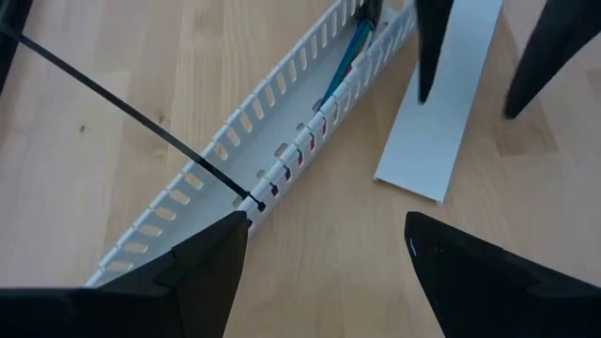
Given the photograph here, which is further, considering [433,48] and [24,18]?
[24,18]

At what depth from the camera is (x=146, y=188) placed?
0.799ft

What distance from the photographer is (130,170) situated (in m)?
0.25

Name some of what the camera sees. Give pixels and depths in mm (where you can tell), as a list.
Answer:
- white slotted rail (283, 155)
- cables (344, 68)
- ziptie (134, 115): 268 mm

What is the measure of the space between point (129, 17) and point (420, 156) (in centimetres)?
31.7

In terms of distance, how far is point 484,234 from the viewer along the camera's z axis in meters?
0.21

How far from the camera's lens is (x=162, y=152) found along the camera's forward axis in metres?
0.25

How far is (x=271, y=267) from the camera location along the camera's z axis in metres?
0.21

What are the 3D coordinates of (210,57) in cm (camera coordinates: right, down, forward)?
(-8.6, -10.7, 28.4)

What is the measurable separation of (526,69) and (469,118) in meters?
0.06

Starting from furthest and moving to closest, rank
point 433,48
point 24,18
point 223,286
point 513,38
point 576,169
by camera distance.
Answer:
point 24,18 → point 513,38 → point 576,169 → point 433,48 → point 223,286

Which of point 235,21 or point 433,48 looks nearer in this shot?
point 433,48

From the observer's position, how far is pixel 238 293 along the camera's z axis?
211mm

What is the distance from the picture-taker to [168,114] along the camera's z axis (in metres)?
0.27

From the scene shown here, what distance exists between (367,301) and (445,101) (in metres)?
0.17

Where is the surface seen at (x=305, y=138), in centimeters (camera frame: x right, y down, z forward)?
(0.2, -2.3, 20.9)

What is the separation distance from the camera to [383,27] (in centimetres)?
28.1

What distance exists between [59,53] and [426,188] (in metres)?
0.37
